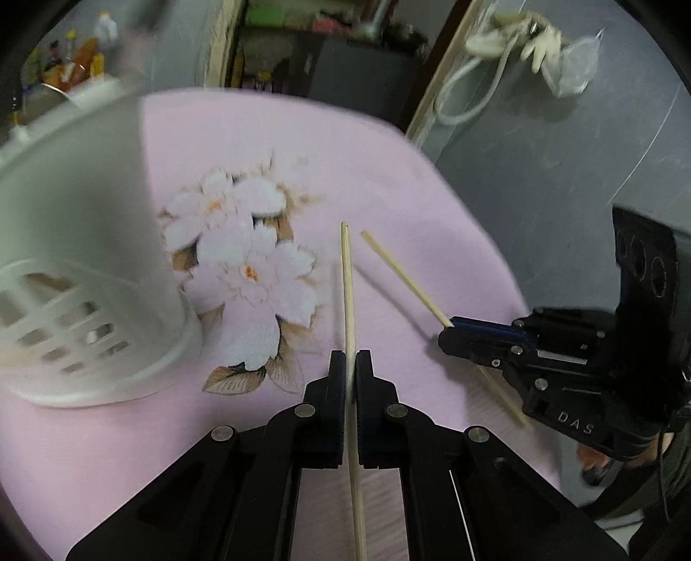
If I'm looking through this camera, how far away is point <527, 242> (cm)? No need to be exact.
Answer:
around 63 centimeters
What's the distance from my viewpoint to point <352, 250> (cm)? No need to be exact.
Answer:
around 20 centimeters
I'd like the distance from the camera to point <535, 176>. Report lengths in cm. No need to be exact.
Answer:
around 56 centimeters
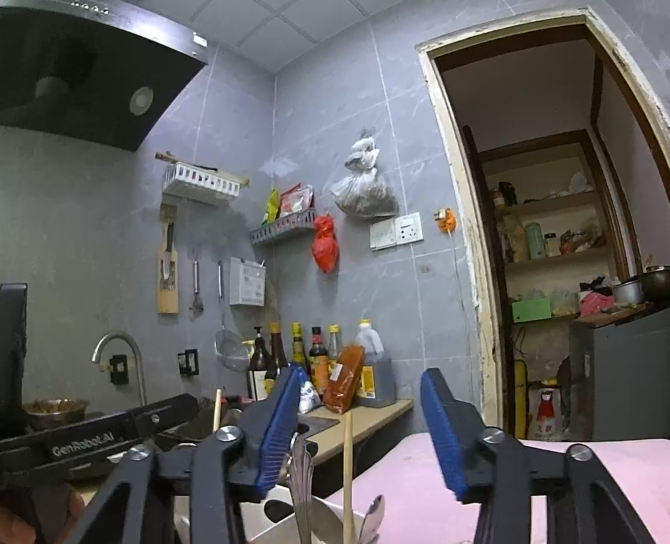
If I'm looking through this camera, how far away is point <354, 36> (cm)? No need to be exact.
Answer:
around 114 centimeters
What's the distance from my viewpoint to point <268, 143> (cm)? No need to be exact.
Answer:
around 134 centimeters
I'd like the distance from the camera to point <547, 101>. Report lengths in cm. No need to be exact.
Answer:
around 143 centimeters
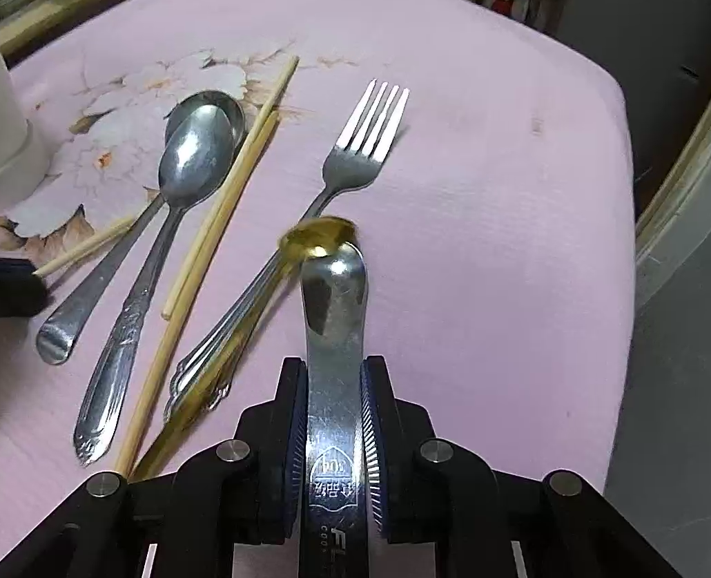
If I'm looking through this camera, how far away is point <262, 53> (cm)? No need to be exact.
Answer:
around 25 centimeters
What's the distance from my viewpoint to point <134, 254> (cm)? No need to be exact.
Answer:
around 16 centimeters
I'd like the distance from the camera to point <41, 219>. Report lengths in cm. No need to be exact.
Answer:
around 16 centimeters
